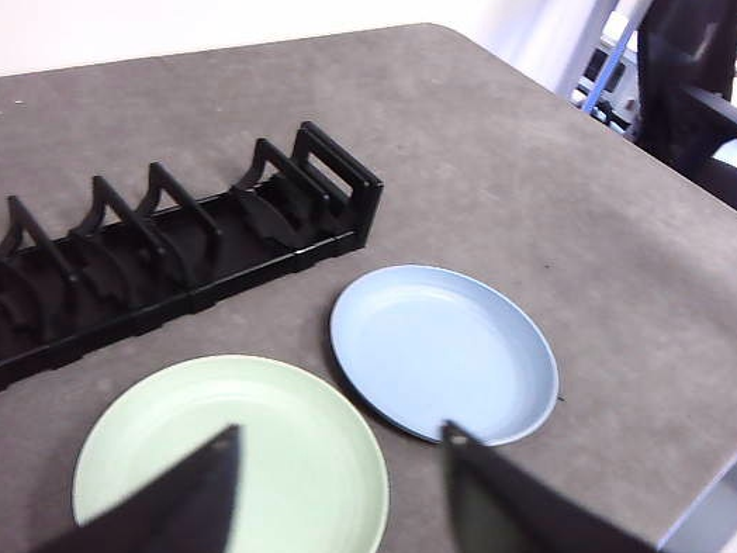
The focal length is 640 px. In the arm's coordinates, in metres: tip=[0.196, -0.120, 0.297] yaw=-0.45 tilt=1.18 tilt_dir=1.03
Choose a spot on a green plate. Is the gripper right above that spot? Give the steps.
Green plate: at (287, 488)
Going straight down, the gripper lands: below the image
Offset right in the image ≈ 0.018 m
Offset up in the image ≈ 0.161 m
Image right, in the arm's axes = (cos(yaw), sin(yaw)) = (cos(-0.45), sin(-0.45)) = (0.900, -0.435)
Image up, in the arm's axes = (-sin(yaw), cos(yaw)) = (0.435, 0.900)
Move = offset right × image right + offset up × image up = 0.018 × (0.900, -0.435) + 0.161 × (0.435, 0.900) = (0.086, 0.137) m
New position = tip + move = (0.196, -0.120) + (0.086, 0.137) = (0.282, 0.017) m
Length of the move = √(0.086² + 0.137²) = 0.162 m
Lined up (within 0.02 m)? 0.162 ≥ 0.02, so no
